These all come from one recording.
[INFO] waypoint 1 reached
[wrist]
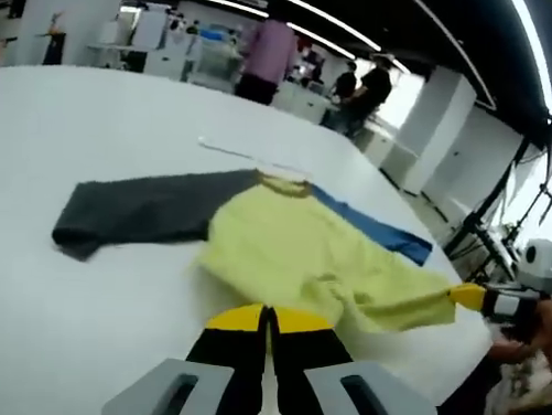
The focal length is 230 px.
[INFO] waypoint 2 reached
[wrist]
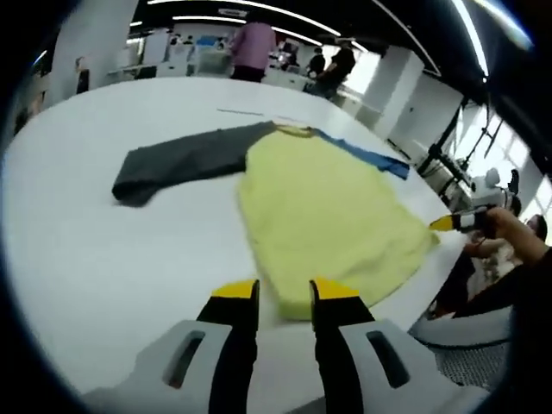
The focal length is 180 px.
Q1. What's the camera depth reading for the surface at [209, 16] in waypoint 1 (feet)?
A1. 14.2 ft

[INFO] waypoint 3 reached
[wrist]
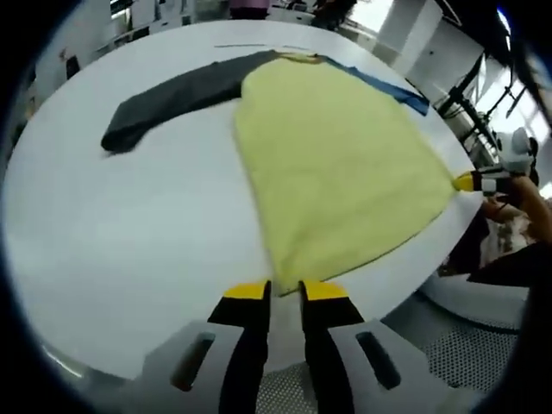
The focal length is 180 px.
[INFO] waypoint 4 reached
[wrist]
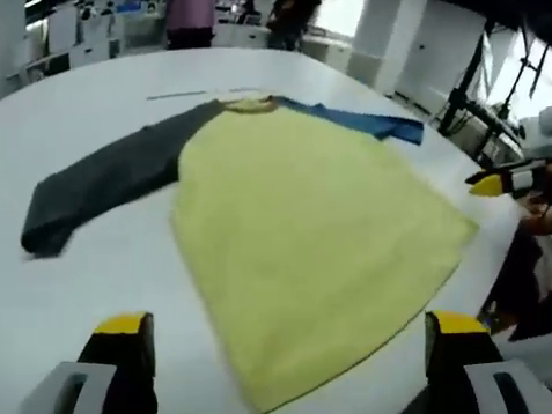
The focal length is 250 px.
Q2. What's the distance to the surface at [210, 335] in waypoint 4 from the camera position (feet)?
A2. 0.5 ft

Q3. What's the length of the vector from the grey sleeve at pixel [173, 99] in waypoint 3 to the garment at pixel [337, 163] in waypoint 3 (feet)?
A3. 0.7 ft

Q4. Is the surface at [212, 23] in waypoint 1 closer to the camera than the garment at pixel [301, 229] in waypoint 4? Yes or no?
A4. no

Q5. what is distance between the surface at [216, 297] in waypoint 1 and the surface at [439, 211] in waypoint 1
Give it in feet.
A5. 17.2 ft

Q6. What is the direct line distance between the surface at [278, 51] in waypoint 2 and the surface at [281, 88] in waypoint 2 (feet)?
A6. 15.9 ft

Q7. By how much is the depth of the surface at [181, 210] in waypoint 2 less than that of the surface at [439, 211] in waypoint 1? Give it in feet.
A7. 12.8 ft

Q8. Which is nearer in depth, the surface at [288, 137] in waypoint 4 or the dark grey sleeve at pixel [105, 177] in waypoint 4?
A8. the dark grey sleeve at pixel [105, 177] in waypoint 4

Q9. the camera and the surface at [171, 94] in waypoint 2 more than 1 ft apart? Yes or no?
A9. yes

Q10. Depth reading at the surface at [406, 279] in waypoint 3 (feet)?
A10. 0.5 ft

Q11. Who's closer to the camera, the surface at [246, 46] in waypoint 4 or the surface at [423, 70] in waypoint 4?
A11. the surface at [246, 46] in waypoint 4

